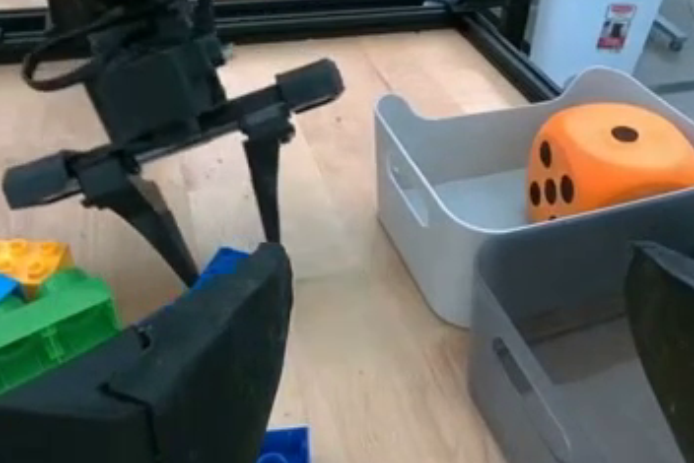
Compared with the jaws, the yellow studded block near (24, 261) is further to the left in the image.
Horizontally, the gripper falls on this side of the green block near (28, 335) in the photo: right
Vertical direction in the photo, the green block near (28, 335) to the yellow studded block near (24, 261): up.
